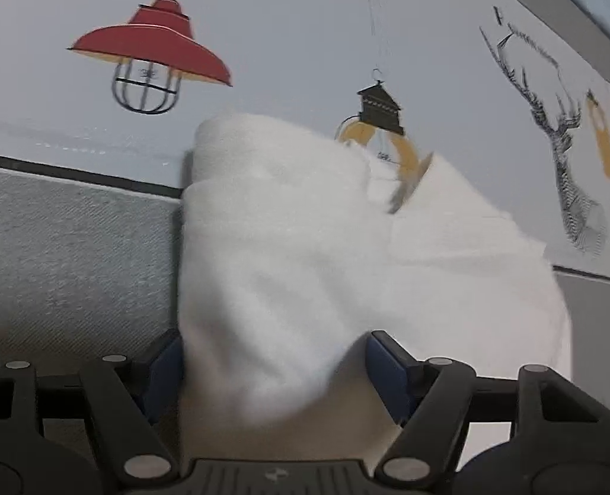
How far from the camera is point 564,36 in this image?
47.9 centimetres

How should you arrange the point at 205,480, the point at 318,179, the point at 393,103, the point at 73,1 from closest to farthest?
the point at 205,480 < the point at 318,179 < the point at 73,1 < the point at 393,103

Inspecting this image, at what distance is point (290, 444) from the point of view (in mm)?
132

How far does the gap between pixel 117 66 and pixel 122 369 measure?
0.146m

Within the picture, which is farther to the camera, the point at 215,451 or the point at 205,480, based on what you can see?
the point at 215,451

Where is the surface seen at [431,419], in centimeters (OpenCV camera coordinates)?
(2.4, 3.2, 7.6)

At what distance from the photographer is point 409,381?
11.0 centimetres

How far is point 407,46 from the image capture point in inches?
11.30

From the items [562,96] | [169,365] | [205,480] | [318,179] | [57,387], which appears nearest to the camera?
[205,480]

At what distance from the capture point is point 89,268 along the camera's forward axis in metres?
0.160

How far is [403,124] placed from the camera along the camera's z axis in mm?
265

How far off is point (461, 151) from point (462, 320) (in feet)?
0.503

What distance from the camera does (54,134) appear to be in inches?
6.33

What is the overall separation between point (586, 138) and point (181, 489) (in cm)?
53.2

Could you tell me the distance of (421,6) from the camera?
0.311m

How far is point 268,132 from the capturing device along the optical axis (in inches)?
5.87

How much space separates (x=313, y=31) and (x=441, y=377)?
0.221 metres

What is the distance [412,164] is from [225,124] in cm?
14.7

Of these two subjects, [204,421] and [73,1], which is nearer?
[204,421]

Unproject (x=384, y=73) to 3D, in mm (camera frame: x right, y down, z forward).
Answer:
(53, -112, 268)

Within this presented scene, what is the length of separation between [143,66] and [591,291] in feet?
1.349

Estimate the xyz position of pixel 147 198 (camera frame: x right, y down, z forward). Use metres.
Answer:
(-0.066, -0.020, 0.177)

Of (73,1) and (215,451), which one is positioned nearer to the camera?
(215,451)
